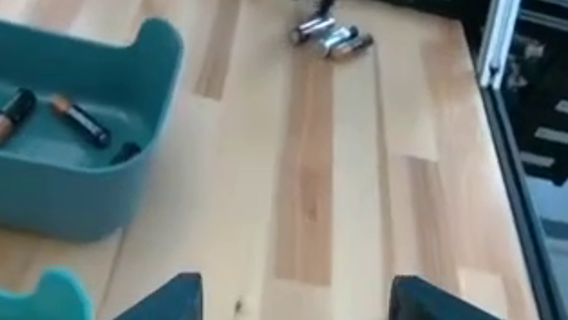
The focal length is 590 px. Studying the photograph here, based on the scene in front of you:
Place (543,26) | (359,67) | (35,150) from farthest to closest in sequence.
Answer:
(543,26)
(359,67)
(35,150)

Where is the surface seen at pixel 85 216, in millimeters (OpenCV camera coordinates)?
(-110, 31, 316)

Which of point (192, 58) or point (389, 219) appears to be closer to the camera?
point (389, 219)

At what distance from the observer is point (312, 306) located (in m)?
0.349

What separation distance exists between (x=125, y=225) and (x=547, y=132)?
0.540 metres

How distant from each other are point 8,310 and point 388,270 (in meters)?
0.231

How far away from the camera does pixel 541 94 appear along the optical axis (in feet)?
2.216

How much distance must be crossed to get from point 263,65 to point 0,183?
26.4cm

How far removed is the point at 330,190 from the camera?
16.62 inches

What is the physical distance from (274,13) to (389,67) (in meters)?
0.121

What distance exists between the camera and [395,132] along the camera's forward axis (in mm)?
487

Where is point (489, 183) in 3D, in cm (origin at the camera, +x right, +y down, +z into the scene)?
(16.1, 1.9, 47.1)

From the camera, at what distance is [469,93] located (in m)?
0.557

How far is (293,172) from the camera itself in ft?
1.394

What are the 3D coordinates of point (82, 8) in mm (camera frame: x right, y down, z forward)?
(-173, -130, 502)

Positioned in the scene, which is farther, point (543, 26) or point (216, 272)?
point (543, 26)

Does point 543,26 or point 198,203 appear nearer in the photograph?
point 198,203

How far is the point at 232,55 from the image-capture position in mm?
507

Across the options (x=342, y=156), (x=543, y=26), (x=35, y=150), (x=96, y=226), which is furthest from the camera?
(x=543, y=26)

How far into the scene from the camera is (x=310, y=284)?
36.0 cm

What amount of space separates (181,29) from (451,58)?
26.5 centimetres

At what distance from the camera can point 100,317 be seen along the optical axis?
30.8 centimetres

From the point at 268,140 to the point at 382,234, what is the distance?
0.110 meters
